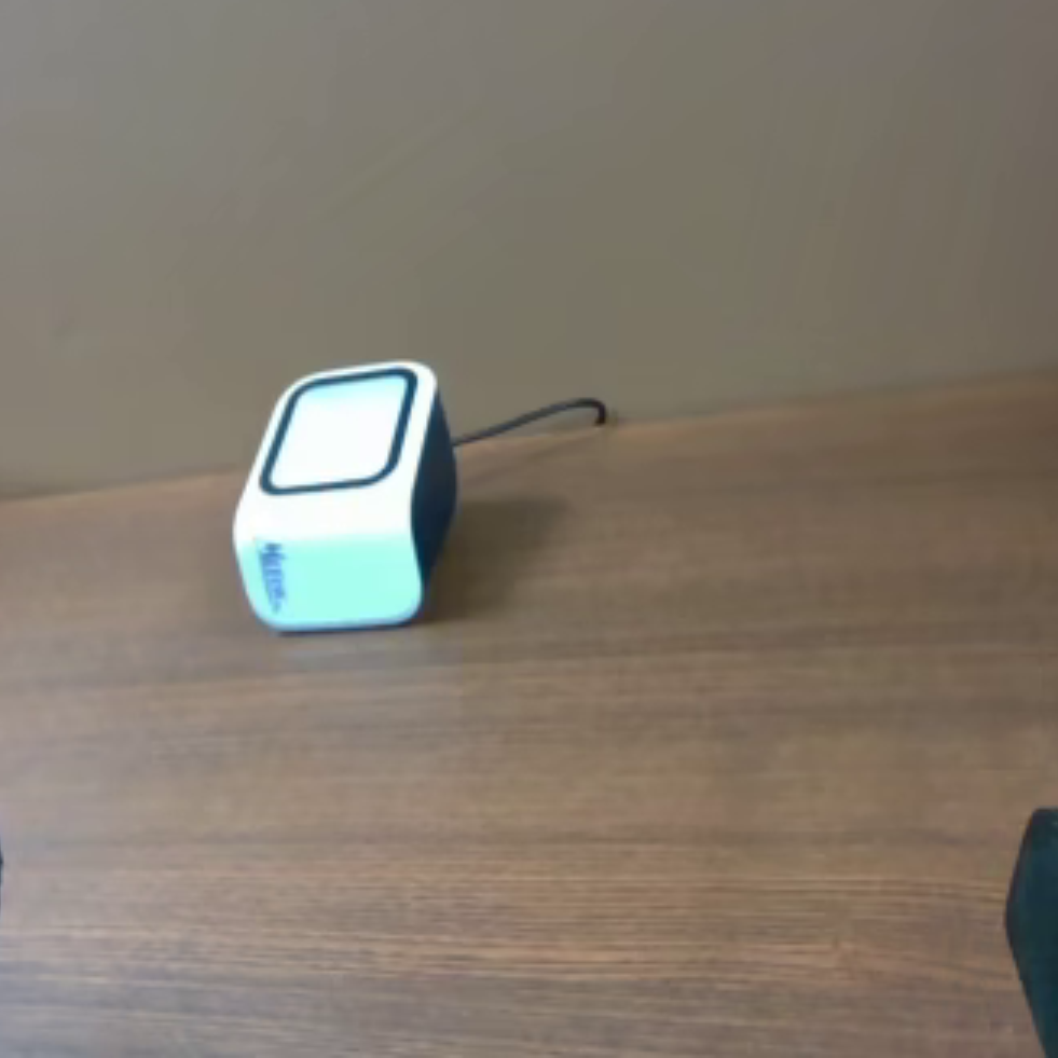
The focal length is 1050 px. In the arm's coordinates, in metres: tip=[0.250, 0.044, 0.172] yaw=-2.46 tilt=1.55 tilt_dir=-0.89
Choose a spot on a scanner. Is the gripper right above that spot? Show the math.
Scanner: at (347, 496)
Going straight down, the gripper lands: below the picture
Error right in the picture ≈ -0.100 m
Error up in the picture ≈ 0.354 m
Picture right, in the arm's axes = (cos(yaw), sin(yaw)) = (cos(-2.46), sin(-2.46)) = (-0.777, -0.630)
Picture up, in the arm's axes = (-sin(yaw), cos(yaw)) = (0.630, -0.777)
Move = error right * picture right + error up * picture up = -0.100 * (-0.777, -0.630) + 0.354 * (0.630, -0.777) = (0.301, -0.212) m
Target = tip + move = (0.250, 0.044) + (0.301, -0.212) = (0.551, -0.168) m
Length of the move = sqrt(0.301^2 + (-0.212)^2) = 0.368 m
Lined up (within 0.02 m)? 0.368 >= 0.02, so no
